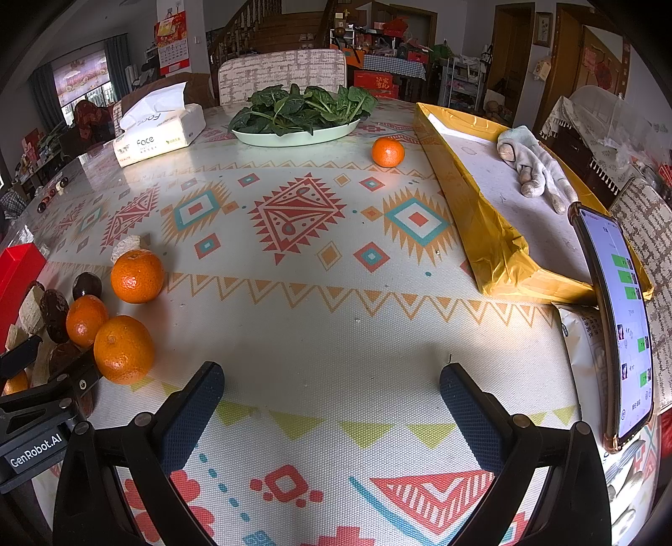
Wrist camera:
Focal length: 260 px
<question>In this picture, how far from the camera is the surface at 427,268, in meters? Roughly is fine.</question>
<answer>0.15 meters</answer>
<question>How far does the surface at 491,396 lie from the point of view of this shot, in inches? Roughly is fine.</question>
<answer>3 inches</answer>
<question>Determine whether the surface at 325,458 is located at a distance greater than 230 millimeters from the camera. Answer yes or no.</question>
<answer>No</answer>
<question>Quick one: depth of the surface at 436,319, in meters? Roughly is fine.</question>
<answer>0.13 meters</answer>
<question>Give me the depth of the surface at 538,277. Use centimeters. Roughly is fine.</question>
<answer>10 centimeters</answer>
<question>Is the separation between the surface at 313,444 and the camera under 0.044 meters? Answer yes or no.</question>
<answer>No</answer>
